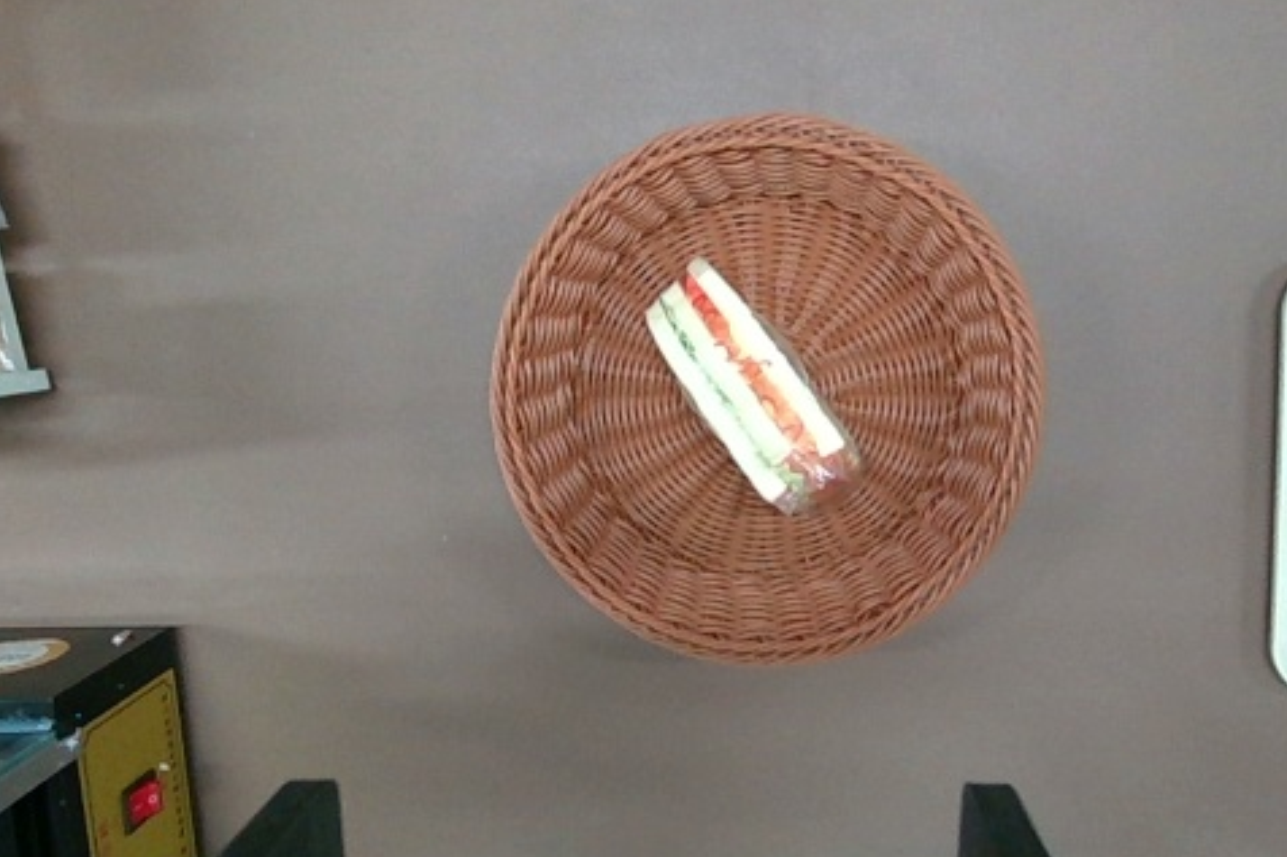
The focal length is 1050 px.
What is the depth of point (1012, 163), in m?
0.589
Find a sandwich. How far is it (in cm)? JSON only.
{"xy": [747, 387], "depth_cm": 51.7}
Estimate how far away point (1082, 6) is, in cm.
57.5
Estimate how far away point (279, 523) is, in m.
0.629
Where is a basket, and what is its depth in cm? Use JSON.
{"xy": [596, 531], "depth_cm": 59.7}
